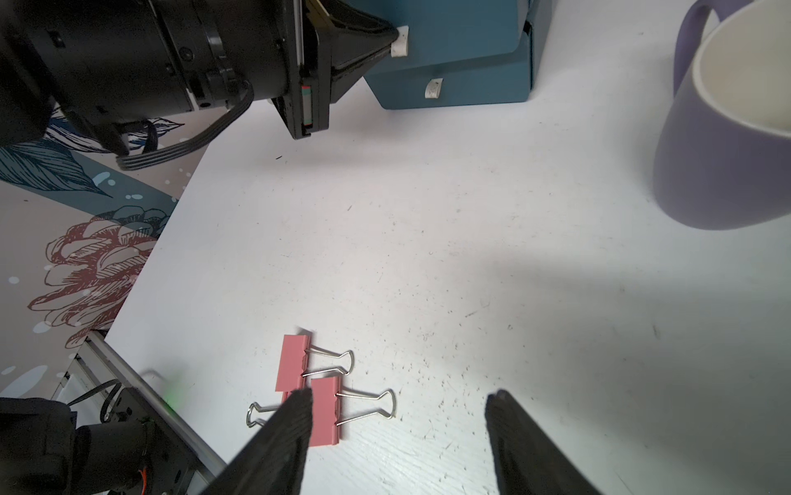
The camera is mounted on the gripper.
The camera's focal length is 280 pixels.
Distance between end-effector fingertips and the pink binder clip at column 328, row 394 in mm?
188 mm.
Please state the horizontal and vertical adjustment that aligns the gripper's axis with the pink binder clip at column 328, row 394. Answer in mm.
Left: 64 mm / down: 140 mm.
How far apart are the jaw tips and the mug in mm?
186 mm.
